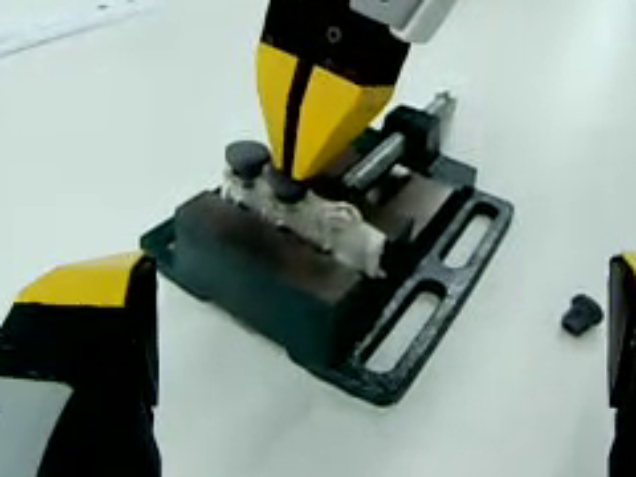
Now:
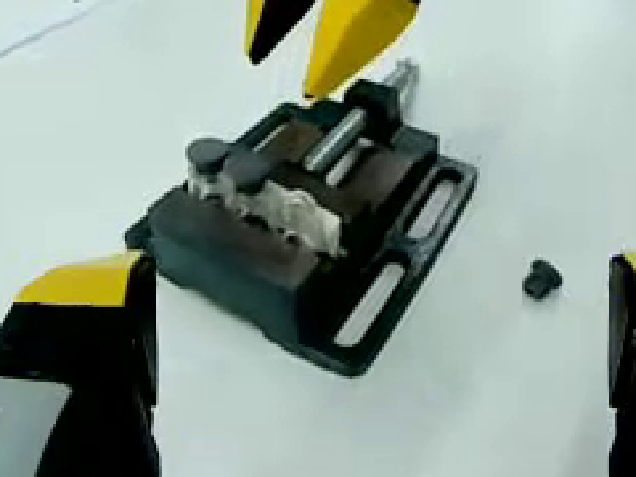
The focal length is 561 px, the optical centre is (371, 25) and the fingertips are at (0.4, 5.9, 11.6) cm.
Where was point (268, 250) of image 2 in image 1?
[304, 264]
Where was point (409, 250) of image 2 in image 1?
[445, 279]
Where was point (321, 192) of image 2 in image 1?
[364, 208]
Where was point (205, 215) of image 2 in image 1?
[236, 223]
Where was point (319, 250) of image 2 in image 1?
[358, 269]
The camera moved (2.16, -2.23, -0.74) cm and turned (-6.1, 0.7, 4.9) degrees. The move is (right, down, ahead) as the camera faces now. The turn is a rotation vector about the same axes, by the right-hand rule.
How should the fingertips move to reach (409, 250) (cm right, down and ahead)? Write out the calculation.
Match in image 1: (445, 279)
Lens distortion: too large to triangulate
Estimated depth ≈ 26.0 cm
Right of the camera ≈ 1.8 cm
Down from the camera ≈ 11.1 cm
From the fingertips = (right, down, depth) − fingertips = (1.8, 11.1, 26.0) − (0.4, 5.9, 11.6) = (1.4, 5.2, 14.4) cm
Would the fingertips close on that exact spot? no
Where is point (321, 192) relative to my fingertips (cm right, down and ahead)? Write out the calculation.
Match in image 1: (364, 208)
Lens distortion: small
Without the rotation = (364, 208) rotated by (6.1, -0.7, -4.9) degrees = (370, 144)
Disparity in x = 370 − 321 = 49 px
Pixels from centre = 370 − 371 = -1 px
Depth = (focal length × move right − pixels from centre × move ahead) / disparity = (561 × 2.16 − (-1) × (-0.74)) / 49 = (1211.76 − 0.74) / 49 = 1211.02 / 49 = 24.7 cm
Right of the camera ≈ -2.3 cm
Down from the camera ≈ 7.6 cm
From the fingertips = (right, down, depth) − fingertips = (-2.3, 7.6, 24.7) − (0.4, 5.9, 11.6) = (-2.7, 1.7, 13.1) cm
Would the fingertips close on that exact spot? no
